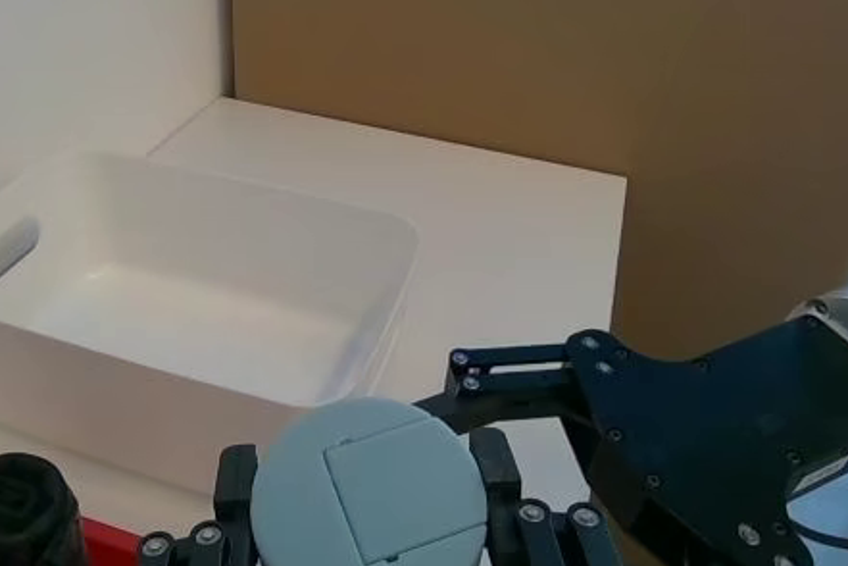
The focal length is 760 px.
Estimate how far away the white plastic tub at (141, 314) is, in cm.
56.0
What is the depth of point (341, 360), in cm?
56.8
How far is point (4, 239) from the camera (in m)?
0.55
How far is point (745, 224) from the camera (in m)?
0.79
